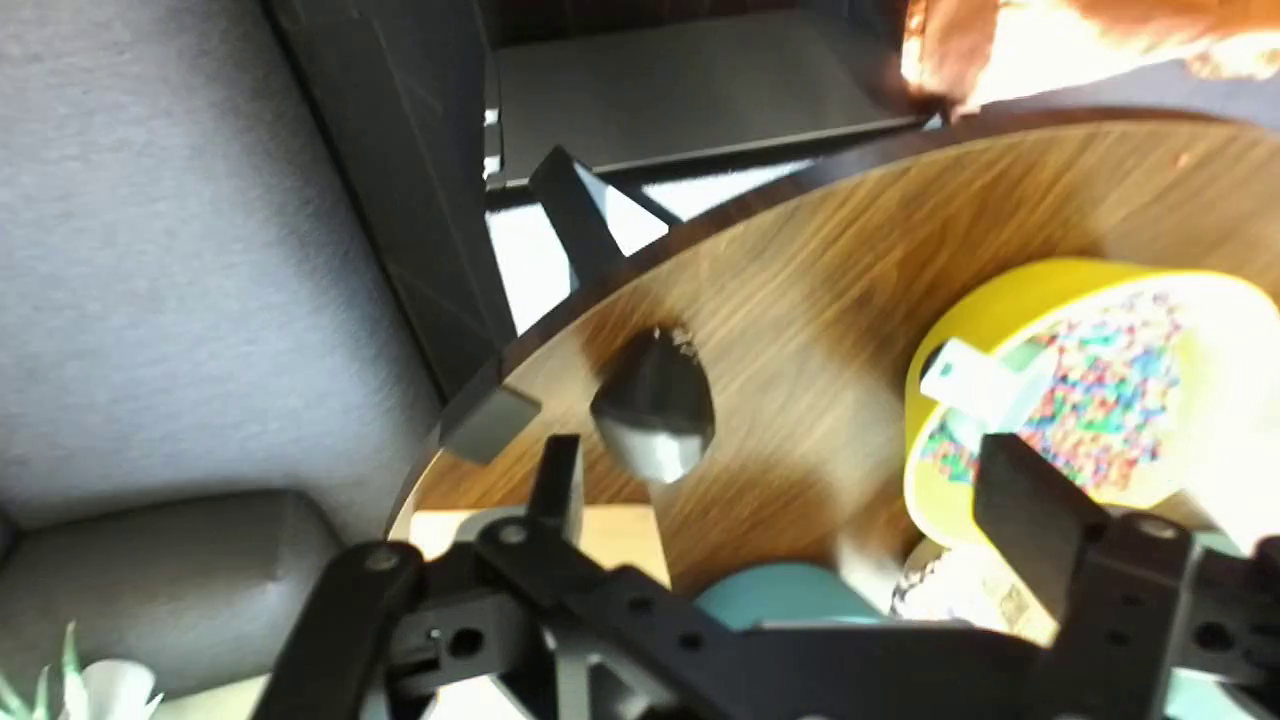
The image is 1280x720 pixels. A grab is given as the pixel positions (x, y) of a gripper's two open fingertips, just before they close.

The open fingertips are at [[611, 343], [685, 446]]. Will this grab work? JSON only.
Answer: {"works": true}

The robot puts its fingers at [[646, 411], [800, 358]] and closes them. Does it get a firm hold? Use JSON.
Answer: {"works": false, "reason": "finger_hits_object"}

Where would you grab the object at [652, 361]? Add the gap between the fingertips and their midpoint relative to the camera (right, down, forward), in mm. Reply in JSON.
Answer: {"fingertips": [[576, 429], [725, 369]], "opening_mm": 75, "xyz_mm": [2, 16, 339]}

